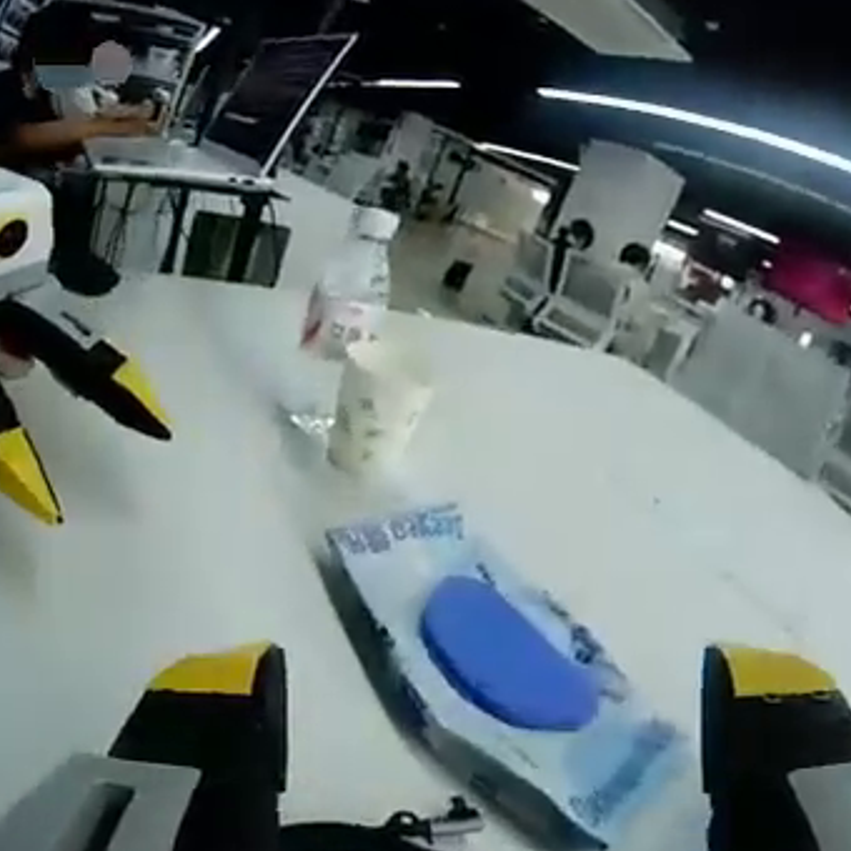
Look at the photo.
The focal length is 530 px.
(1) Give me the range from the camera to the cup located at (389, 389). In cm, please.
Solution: About 34.0 cm
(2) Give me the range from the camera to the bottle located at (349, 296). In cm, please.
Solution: About 36.3 cm
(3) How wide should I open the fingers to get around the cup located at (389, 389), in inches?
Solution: About 2.2 in
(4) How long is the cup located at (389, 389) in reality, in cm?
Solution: About 9.6 cm
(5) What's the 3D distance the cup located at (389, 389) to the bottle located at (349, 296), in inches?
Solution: About 3.1 in
